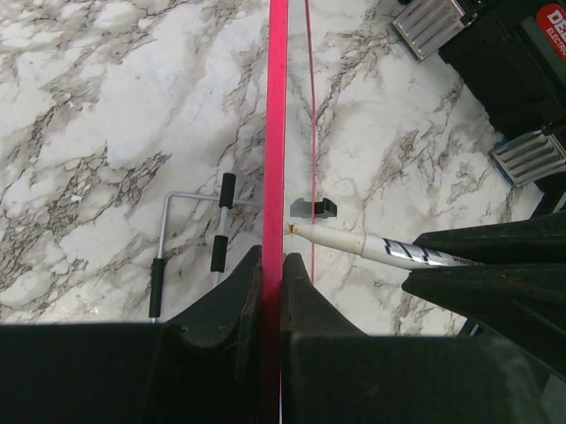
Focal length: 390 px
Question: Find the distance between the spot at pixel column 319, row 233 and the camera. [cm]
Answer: around 15.5 cm

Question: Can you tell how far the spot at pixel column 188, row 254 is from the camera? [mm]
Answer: around 366 mm

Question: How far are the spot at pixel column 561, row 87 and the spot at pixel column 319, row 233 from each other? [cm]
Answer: around 42.7 cm

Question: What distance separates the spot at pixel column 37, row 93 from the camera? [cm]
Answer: around 34.3 cm

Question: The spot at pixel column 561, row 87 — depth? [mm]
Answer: around 424 mm

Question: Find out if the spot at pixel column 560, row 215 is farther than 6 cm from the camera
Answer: yes

